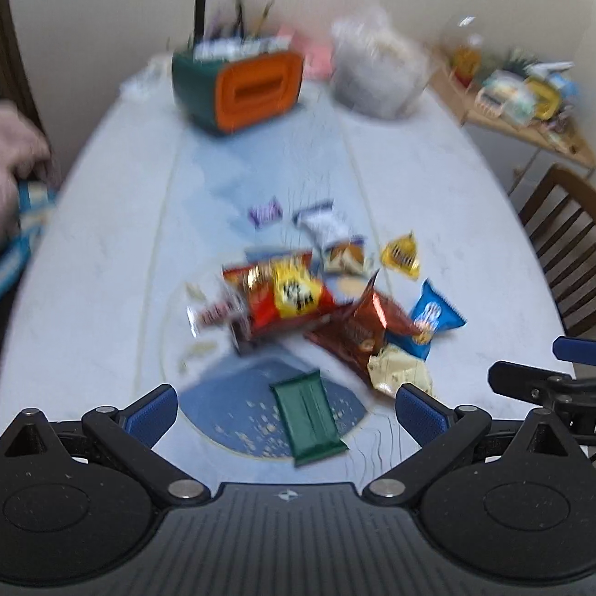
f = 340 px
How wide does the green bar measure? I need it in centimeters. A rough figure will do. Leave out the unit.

5

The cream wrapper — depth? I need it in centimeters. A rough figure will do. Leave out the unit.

32

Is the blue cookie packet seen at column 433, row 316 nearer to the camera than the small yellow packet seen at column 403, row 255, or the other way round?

blue cookie packet

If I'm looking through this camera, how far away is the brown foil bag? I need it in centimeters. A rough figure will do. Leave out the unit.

33

